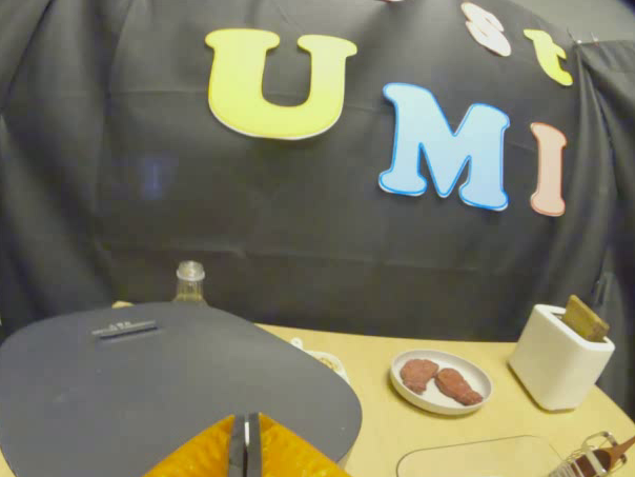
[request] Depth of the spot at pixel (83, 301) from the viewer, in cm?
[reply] 72.3 centimetres or so.
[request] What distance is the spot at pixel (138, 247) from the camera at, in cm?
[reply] That's 71.5 centimetres.
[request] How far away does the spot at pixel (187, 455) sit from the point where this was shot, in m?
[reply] The depth is 0.092 metres.
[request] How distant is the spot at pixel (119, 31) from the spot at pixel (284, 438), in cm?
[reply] I get 100.5 centimetres.
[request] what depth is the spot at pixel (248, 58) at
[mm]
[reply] Roughly 687 millimetres from the viewpoint.
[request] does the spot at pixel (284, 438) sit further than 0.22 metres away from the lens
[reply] no
